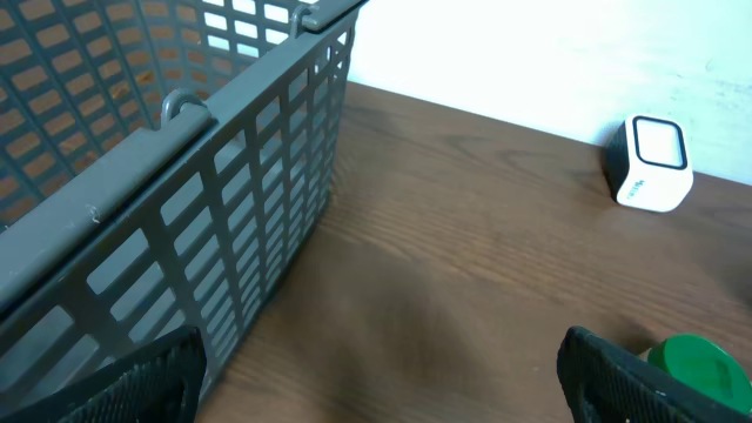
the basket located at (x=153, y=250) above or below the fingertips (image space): Above.
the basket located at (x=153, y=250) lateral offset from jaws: Left by 9.3 centimeters.
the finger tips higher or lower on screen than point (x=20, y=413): Higher.
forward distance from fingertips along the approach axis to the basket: 6.3 centimeters.
